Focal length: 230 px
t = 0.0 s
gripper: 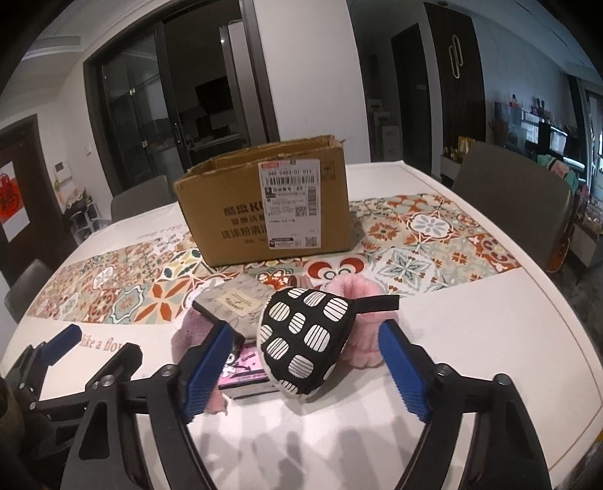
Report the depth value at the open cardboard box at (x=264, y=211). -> 29.4 cm.
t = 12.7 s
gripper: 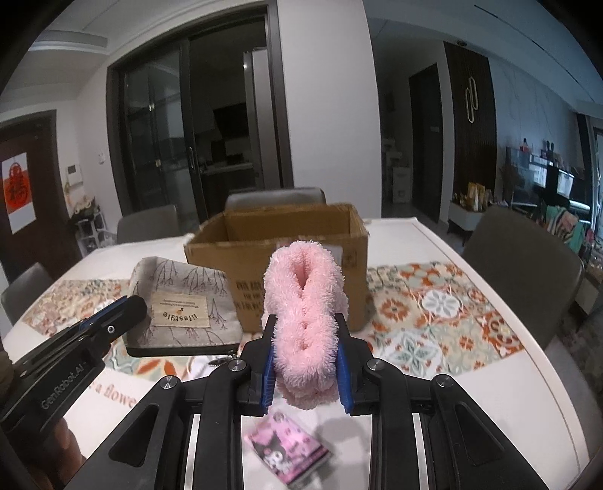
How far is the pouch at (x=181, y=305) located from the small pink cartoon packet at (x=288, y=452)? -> 15.9 cm.
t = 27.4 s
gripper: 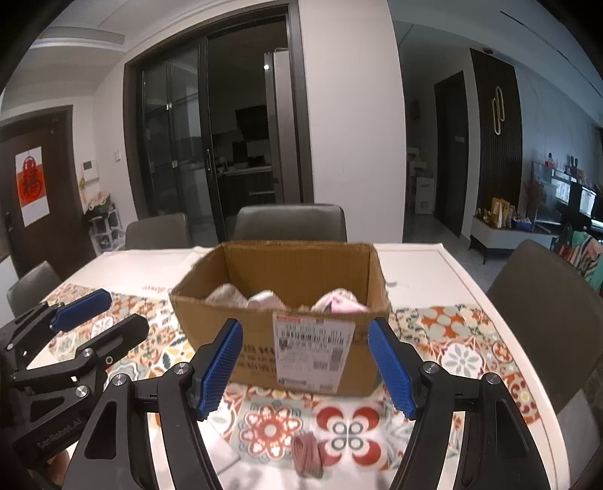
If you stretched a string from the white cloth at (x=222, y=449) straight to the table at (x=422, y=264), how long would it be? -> 57.0 cm.
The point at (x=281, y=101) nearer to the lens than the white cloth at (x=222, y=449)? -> No.
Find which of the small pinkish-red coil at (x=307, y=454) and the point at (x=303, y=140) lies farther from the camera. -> The point at (x=303, y=140).
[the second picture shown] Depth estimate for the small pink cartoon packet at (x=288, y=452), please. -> 15.4 cm.
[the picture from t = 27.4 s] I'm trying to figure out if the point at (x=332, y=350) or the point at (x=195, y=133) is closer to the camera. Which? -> The point at (x=332, y=350).
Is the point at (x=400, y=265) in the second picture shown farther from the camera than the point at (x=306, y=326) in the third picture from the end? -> Yes.
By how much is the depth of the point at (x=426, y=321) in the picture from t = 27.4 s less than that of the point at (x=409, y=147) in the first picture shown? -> 255.4 cm.
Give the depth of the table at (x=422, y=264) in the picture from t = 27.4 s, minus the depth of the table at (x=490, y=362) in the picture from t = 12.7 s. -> 32.0 cm.
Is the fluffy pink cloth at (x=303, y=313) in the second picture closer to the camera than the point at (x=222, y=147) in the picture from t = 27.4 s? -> Yes.
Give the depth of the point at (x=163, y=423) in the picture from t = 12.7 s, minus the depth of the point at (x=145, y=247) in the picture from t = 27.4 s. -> -75.6 cm.
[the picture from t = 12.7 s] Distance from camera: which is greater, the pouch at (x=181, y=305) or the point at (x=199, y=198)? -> The point at (x=199, y=198).
